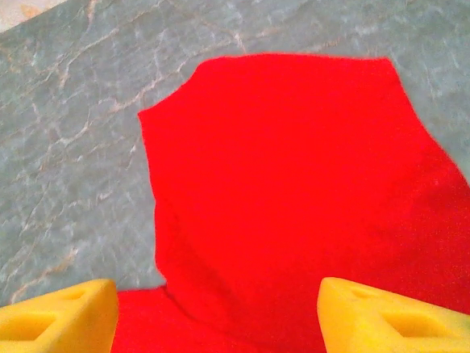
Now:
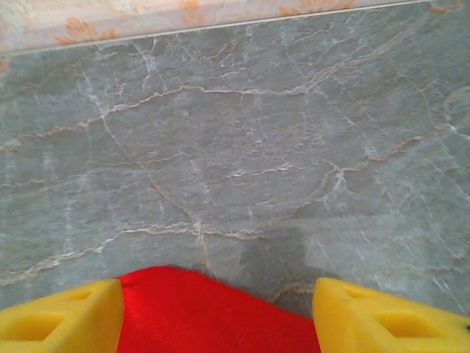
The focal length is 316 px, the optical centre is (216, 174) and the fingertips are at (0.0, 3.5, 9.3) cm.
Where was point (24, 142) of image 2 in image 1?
[121, 28]
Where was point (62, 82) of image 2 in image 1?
out of view
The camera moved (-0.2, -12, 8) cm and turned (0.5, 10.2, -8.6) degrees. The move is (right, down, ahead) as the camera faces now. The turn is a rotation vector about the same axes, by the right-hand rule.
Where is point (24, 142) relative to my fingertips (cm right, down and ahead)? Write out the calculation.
In image 1: (121, 28)
Lens distortion: small
Without the rotation = (121, 28) rotated by (-0.5, -10.2, 8.6) degrees = (81, 4)
Disparity in y = 4 - 142 = -138 px
Pixels from centre = 4 - 174 = -170 px
Depth = (focal length · move down - pixels from centre · move ahead) / disparity = (316 · (-12) - (-170) · 8) / (-138) = (-3792 - (-1360)) / (-138) = -2432 / (-138) = 17.6 cm
Right of the camera = (x - centre x) · depth / focal length = (24 - 216) · 17.6 / 316 = -10.7 cm
Down from the camera = (y - centre y) · depth / focal length = (142 - 174) · 17.6 / 316 = -1.8 cm
From the fingertips = (right, down, depth) - fingertips = (-10.7, -1.8, 17.6) - (0.0, 3.5, 9.3) = (-10.7, -5.3, 8.3) cm
Between the fingers? no
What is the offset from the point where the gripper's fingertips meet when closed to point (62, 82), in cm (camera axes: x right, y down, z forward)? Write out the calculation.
In image 1: out of view, so can't triangulate
Depth ≈ 17.9 cm
Right of the camera = (x - centre x) · depth / focal length = (62 - 216) · 17.9 / 316 = -8.7 cm
Down from the camera = (y - centre y) · depth / focal length = (82 - 174) · 17.9 / 316 = -5.2 cm
From the fingertips = (right, down, depth) - fingertips = (-8.7, -5.2, 17.9) - (0.0, 3.5, 9.3) = (-8.7, -8.7, 8.6) cm
Between the fingers? no
